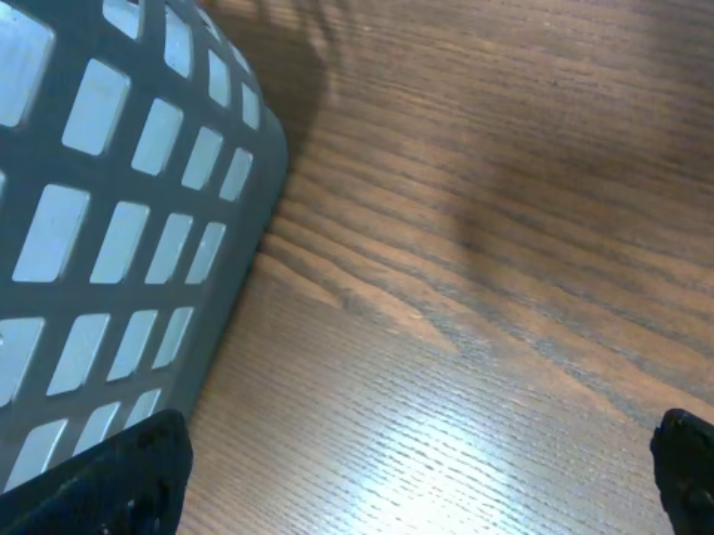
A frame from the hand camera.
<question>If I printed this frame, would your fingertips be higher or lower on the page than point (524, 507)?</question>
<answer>higher</answer>
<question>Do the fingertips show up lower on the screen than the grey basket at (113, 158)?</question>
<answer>yes</answer>
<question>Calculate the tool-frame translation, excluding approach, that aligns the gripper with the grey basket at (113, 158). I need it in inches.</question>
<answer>left by 3.2 in and up by 1.6 in</answer>
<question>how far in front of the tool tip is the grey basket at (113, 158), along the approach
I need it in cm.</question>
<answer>about 6.0 cm</answer>
